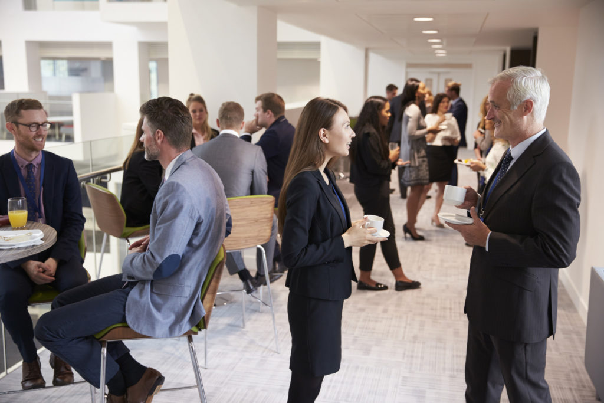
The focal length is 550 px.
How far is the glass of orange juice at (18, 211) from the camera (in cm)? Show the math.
Edges: (17, 197), (18, 229)
Actual size ~ 14.6 cm
Size in the image = sqrt((18 - 17)**2 + (229 - 197)**2) = 32 px
Distance from the camera = focal length * actual size / size in the image = 550 * 14.6 / 32 = 250.9 cm
